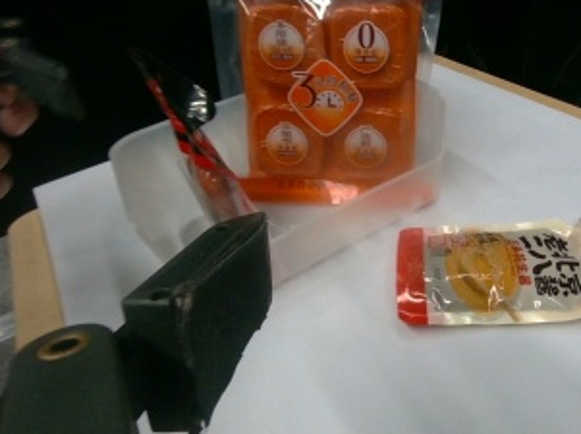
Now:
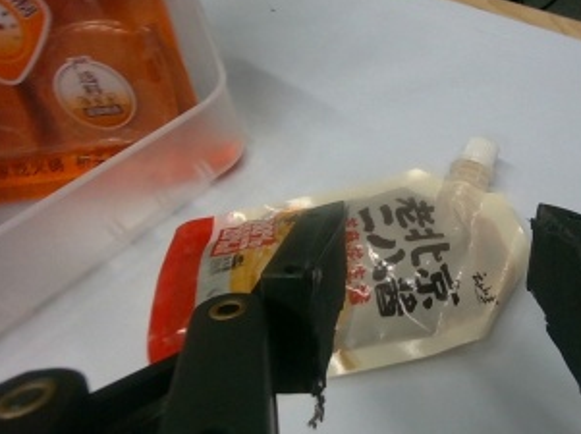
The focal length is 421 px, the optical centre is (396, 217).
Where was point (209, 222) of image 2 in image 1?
[421, 230]
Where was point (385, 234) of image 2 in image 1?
[538, 251]
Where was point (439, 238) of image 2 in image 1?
[572, 258]
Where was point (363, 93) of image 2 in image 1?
[513, 169]
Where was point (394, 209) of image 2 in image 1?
[542, 239]
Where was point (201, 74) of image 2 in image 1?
[425, 143]
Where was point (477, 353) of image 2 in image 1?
out of view
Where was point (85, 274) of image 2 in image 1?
[341, 250]
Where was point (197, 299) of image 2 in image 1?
[426, 269]
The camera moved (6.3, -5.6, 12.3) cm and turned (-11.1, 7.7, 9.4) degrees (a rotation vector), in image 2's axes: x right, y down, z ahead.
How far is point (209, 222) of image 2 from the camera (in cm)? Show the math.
Match in image 1: (421, 230)
Lens distortion: small
Without the rotation = (421, 230) rotated by (11.1, -7.7, -9.4) degrees = (359, 148)
Shift in x = 359 - 209 = 150 px
Pixels from centre = 359 - 396 = -37 px
Depth = (focal length · move right - pixels from centre · move ahead) / shift = (421 · 6.3 - (-37) · 12.3) / 150 = (2652.3 - (-455.1)) / 150 = 3107.4 / 150 = 20.7 cm
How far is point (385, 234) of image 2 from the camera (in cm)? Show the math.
Match in image 1: (538, 251)
Lens distortion: small
Without the rotation = (538, 251) rotated by (11.1, -7.7, -9.4) degrees = (475, 151)
Shift in x = 475 - 385 = 90 px
Pixels from centre = 475 - 396 = 79 px
Depth = (focal length · move right - pixels from centre · move ahead) / shift = (421 · 6.3 - 79 · 12.3) / 90 = (2652.3 - 971.7) / 90 = 1680.6 / 90 = 18.7 cm
